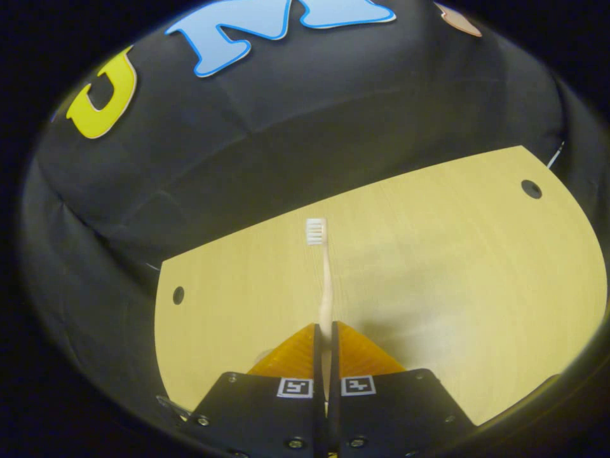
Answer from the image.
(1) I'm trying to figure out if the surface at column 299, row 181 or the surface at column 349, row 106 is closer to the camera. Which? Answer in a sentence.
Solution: Comparing the surface at column 299, row 181 and the surface at column 349, row 106, the smaller distance from the camera belongs to the surface at column 349, row 106.
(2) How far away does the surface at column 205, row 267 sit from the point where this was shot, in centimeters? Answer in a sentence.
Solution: The surface at column 205, row 267 is at a depth of 44.2 cm.
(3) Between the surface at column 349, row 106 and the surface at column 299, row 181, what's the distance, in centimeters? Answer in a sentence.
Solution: Measured in 3D, the distance from the surface at column 349, row 106 to the surface at column 299, row 181 is 20.4 cm.
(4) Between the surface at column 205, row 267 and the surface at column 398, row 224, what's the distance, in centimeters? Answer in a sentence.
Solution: The surface at column 205, row 267 and the surface at column 398, row 224 sit about 43.1 cm from each other.
